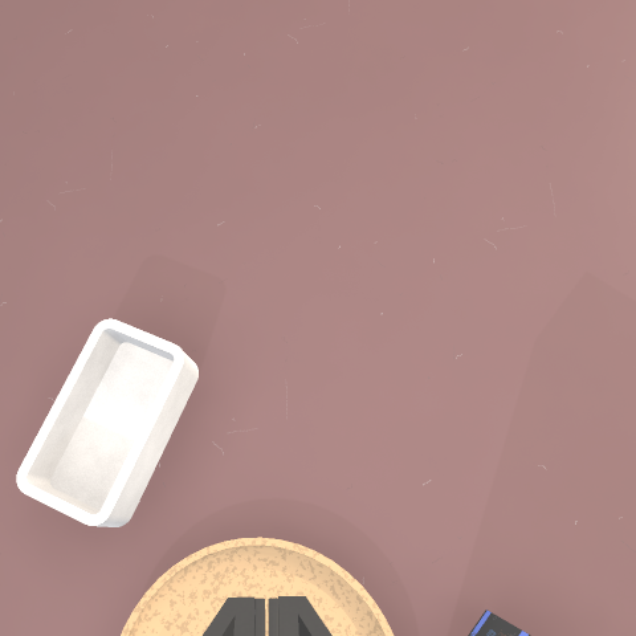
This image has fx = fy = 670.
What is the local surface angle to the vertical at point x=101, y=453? 90°
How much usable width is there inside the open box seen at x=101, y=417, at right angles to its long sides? 1.7 in
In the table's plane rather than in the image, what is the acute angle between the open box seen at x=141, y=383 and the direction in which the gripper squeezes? 65°
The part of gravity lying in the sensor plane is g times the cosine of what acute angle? 71°
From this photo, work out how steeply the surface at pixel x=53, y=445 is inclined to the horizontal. 90°
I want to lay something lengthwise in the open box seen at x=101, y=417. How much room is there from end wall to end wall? 3.3 in
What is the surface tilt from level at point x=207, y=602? 0°
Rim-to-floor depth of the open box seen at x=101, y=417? 1.0 in
